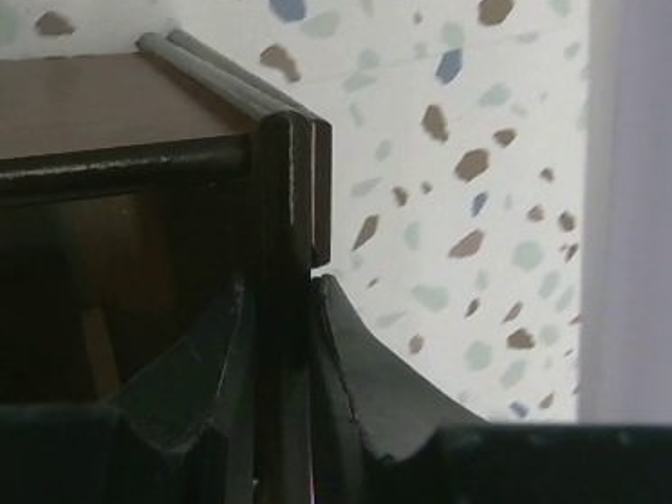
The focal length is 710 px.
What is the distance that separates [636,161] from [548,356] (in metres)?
0.117

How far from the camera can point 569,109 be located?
35.0cm

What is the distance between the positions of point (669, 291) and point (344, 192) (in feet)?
0.676

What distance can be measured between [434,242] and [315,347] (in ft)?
0.778

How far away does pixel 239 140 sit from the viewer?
0.135m

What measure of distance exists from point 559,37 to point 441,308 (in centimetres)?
14.0

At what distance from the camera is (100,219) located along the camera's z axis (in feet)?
0.626

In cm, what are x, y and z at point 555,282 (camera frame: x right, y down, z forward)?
(11.6, 1.6, 38.9)

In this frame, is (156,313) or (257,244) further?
(156,313)

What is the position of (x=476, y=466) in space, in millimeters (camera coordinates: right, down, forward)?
(6, 10, 34)

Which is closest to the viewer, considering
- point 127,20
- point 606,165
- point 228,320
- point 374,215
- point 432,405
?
point 432,405

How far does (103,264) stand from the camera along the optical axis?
0.648ft

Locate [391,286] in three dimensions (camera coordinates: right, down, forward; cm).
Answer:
(2.5, 1.6, 33.9)

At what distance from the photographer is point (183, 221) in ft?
0.531

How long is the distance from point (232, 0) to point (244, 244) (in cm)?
14.6

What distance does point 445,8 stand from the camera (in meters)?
0.298

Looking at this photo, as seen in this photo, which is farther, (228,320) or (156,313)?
(156,313)

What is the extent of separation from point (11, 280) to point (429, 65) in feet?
0.634

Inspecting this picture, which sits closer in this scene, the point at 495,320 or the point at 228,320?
the point at 228,320

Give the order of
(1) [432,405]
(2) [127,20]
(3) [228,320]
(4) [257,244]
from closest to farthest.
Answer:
1. (1) [432,405]
2. (3) [228,320]
3. (4) [257,244]
4. (2) [127,20]

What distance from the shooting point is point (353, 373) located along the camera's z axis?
0.092 meters

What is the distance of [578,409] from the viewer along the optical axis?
1.447 ft

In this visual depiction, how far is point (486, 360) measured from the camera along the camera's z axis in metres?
0.387
